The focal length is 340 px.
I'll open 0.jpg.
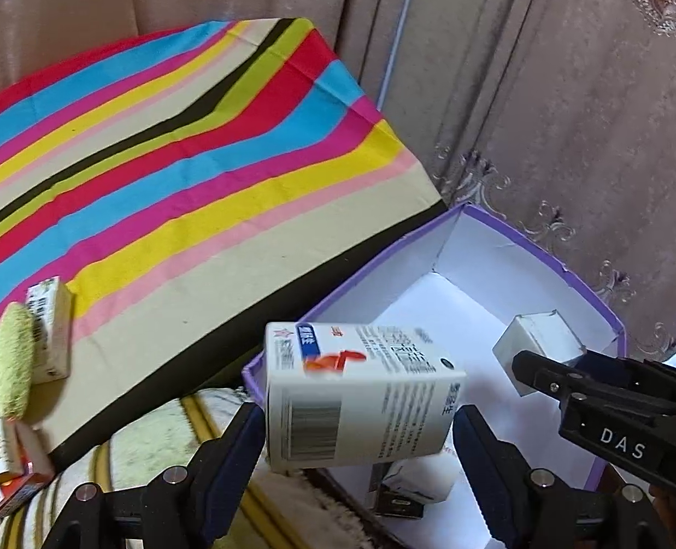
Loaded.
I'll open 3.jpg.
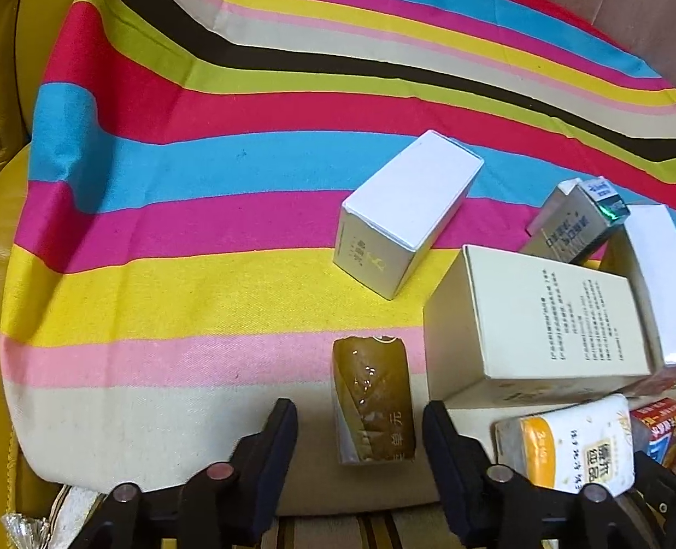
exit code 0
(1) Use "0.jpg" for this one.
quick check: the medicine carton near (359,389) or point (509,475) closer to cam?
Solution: point (509,475)
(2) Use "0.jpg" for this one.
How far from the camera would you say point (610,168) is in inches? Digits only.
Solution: 24.1
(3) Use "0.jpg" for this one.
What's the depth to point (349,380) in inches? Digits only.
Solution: 3.7
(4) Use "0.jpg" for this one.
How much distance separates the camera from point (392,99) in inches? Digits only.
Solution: 29.0
